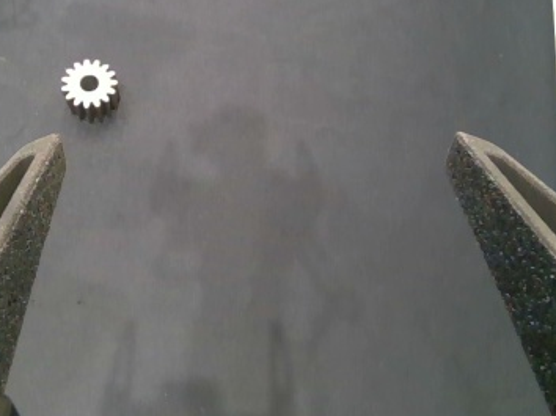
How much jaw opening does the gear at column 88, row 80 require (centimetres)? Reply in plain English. The gear at column 88, row 80 is approximately 4.0 centimetres in width.
